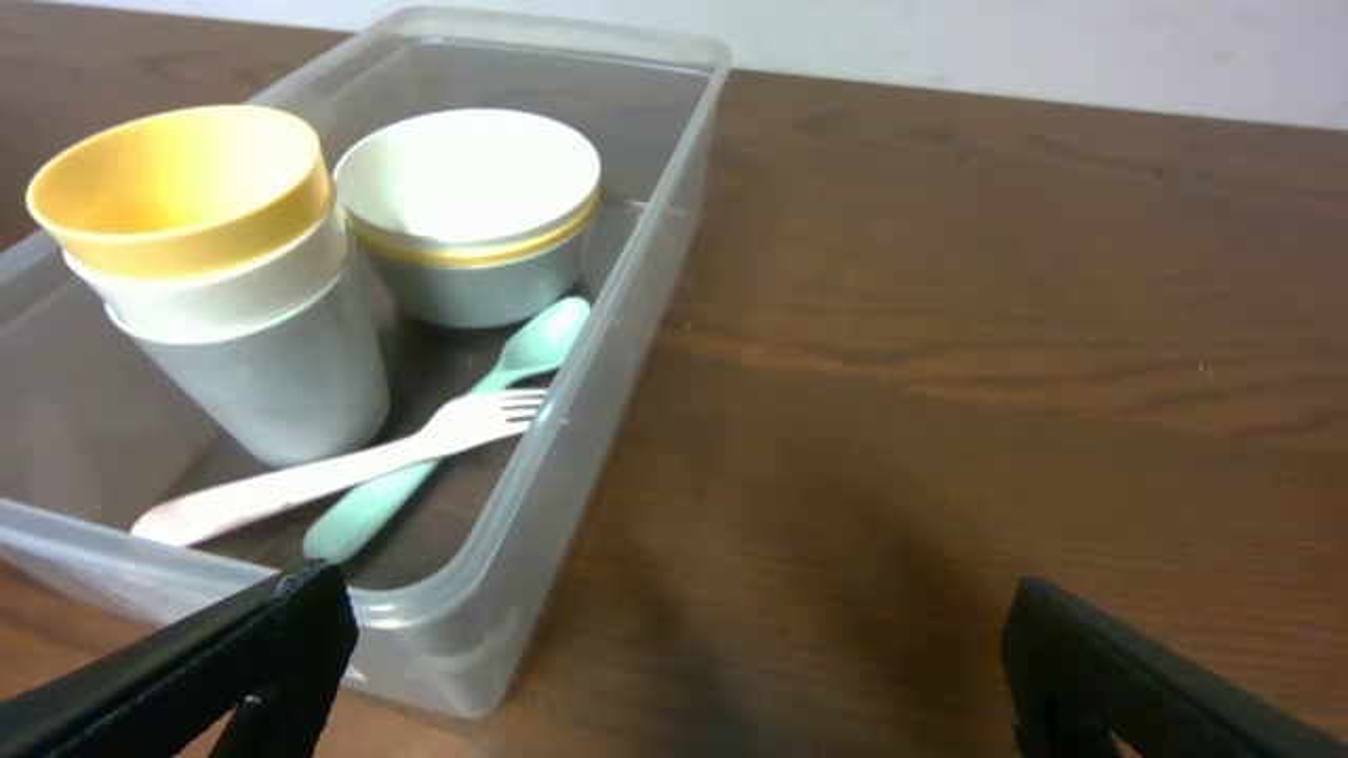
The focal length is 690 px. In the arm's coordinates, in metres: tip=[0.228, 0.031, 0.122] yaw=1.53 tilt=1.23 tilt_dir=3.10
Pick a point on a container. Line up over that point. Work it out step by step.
Container: pixel (110, 443)
Where the gripper would land: below the picture
Gap right in the picture ≈ -0.198 m
Gap up in the picture ≈ 0.109 m
Picture right, in the arm's axes = (cos(yaw), sin(yaw)) = (cos(1.53), sin(1.53)) = (0.041, 0.999)
Picture up, in the arm's axes = (-sin(yaw), cos(yaw)) = (-0.999, 0.041)
Move = gap right * picture right + gap up * picture up = -0.198 * (0.041, 0.999) + 0.109 * (-0.999, 0.041) = (-0.117, -0.193) m
Goal = tip + move = (0.228, 0.031) + (-0.117, -0.193) = (0.111, -0.162) m
Length of the move = sqrt((-0.117)^2 + (-0.193)^2) = 0.226 m
Lined up to begin with (within 0.02 m)? 0.226 >= 0.02, so no
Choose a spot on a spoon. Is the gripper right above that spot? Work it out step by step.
Spoon: pixel (536, 348)
Where the gripper would land: below the picture
Gap right in the picture ≈ -0.062 m
Gap up in the picture ≈ 0.186 m
Picture right, in the arm's axes = (cos(yaw), sin(yaw)) = (cos(1.53), sin(1.53)) = (0.041, 0.999)
Picture up, in the arm's axes = (-sin(yaw), cos(yaw)) = (-0.999, 0.041)
Move = gap right * picture right + gap up * picture up = -0.062 * (0.041, 0.999) + 0.186 * (-0.999, 0.041) = (-0.188, -0.054) m
Goal = tip + move = (0.228, 0.031) + (-0.188, -0.054) = (0.040, -0.023) m
Length of the move = sqrt((-0.188)^2 + (-0.054)^2) = 0.196 m
Lined up (within 0.02 m)? 0.196 >= 0.02, so no
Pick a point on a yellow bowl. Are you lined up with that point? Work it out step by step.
Yellow bowl: pixel (190, 190)
Where the gripper would land: below the picture
Gap right in the picture ≈ -0.156 m
Gap up in the picture ≈ 0.155 m
Picture right, in the arm's axes = (cos(yaw), sin(yaw)) = (cos(1.53), sin(1.53)) = (0.041, 0.999)
Picture up, in the arm's axes = (-sin(yaw), cos(yaw)) = (-0.999, 0.041)
Move = gap right * picture right + gap up * picture up = -0.156 * (0.041, 0.999) + 0.155 * (-0.999, 0.041) = (-0.161, -0.149) m
Goal = tip + move = (0.228, 0.031) + (-0.161, -0.149) = (0.067, -0.118) m
Length of the move = sqrt((-0.161)^2 + (-0.149)^2) = 0.219 m
Lined up (within 0.02 m)? 0.219 >= 0.02, so no
